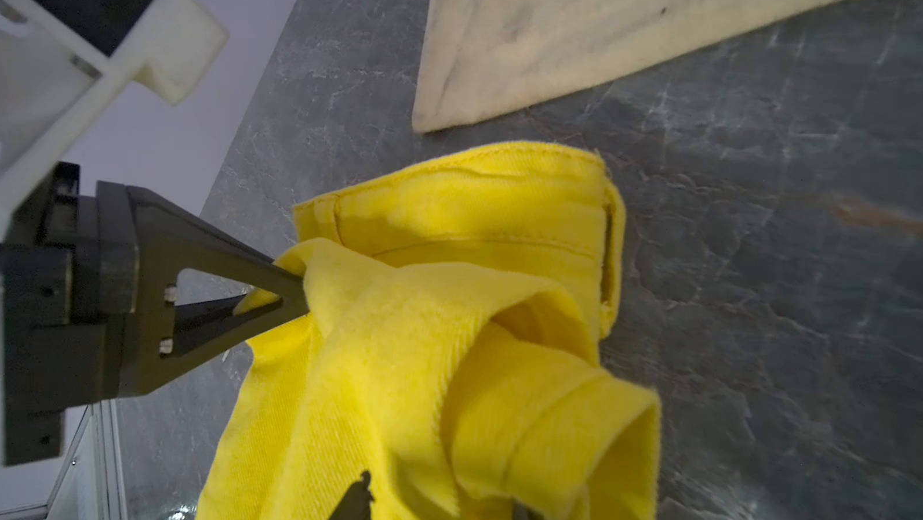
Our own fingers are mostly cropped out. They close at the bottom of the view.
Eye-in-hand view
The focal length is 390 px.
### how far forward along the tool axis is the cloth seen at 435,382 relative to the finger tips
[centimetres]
0.8 centimetres

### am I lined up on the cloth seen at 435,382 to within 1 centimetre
no

